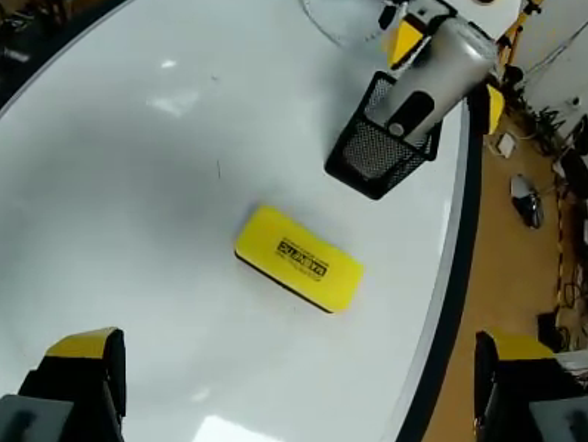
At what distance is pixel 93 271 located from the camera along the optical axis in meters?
0.236

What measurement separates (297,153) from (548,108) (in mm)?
2875

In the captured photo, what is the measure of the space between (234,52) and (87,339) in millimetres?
383

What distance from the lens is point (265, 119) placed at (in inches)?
13.14

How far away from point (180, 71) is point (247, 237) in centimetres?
22.9

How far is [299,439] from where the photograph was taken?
0.228 metres

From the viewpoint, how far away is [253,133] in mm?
323

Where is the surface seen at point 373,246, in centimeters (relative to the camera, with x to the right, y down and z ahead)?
(8.1, 2.6, 31.1)

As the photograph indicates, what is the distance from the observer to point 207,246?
27.2 centimetres

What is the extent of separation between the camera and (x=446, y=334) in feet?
0.982

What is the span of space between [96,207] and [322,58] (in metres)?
0.346

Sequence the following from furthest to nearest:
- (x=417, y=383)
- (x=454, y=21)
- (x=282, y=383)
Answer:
(x=417, y=383)
(x=282, y=383)
(x=454, y=21)

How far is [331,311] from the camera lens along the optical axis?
9.94 inches

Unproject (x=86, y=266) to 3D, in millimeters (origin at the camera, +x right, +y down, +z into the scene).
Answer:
(-187, 44, 235)

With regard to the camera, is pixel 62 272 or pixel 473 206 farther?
pixel 473 206

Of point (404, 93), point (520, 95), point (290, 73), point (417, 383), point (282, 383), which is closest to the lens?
point (404, 93)

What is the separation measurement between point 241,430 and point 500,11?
427mm

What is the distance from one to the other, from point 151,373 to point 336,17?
0.562 m

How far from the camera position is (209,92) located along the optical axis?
0.329 meters

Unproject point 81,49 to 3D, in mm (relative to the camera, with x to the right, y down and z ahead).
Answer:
(-297, -230, 308)

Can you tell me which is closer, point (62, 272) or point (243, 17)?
point (62, 272)

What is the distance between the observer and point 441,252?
1.080 feet
